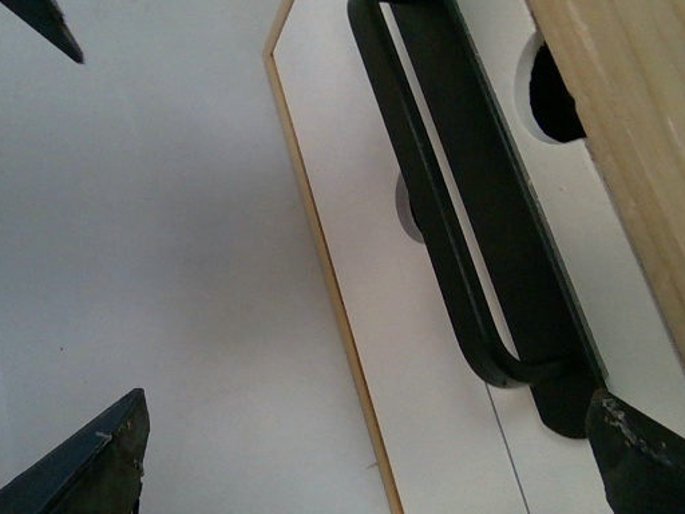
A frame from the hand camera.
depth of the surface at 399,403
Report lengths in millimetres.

About 278 millimetres

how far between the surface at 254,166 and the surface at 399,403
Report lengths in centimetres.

About 17.8 centimetres

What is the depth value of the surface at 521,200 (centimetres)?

About 18.6 centimetres

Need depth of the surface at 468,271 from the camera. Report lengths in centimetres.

About 17.0 centimetres

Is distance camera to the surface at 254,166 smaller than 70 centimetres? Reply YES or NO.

YES

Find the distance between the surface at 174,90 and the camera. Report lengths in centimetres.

About 34.9 centimetres

